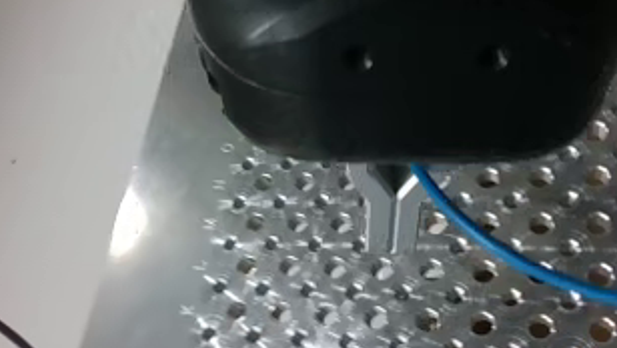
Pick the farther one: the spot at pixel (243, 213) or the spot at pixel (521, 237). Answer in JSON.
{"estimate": "spot at pixel (243, 213)"}

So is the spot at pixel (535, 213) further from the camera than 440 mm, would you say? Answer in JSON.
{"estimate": false}

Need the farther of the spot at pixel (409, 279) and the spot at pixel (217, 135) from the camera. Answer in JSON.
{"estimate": "spot at pixel (217, 135)"}

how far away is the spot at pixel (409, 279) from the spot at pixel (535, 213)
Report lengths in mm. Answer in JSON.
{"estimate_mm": 55}

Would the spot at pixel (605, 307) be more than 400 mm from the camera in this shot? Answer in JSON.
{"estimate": false}

